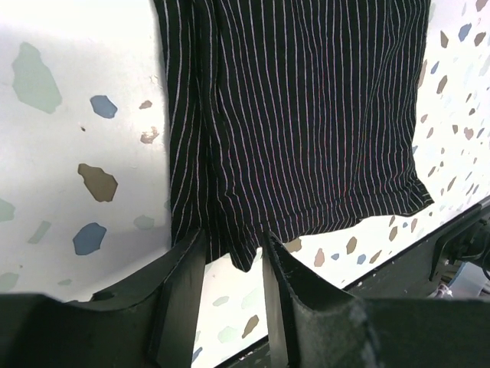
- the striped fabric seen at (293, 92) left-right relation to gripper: Right
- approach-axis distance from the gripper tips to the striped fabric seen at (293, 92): 0.057 m
